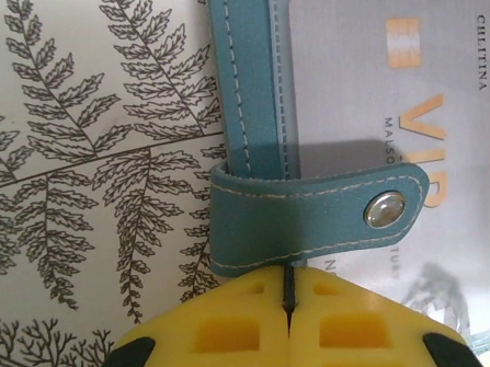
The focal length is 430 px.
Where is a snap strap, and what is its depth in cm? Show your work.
Pixel: (320, 208)
Endpoints: (209, 220), (414, 220)
Size in the image = 414 - 209 = 205 px
Actual size: about 4.5 cm
Depth = focal length * actual size / size in the image = 430 * 4.5 / 205 = 9.4 cm
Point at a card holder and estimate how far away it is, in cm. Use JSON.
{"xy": [254, 66], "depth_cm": 8.7}
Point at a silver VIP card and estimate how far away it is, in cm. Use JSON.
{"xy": [364, 77], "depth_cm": 9.5}
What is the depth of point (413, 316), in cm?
6.8
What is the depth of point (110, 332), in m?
0.086
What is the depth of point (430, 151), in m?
0.100
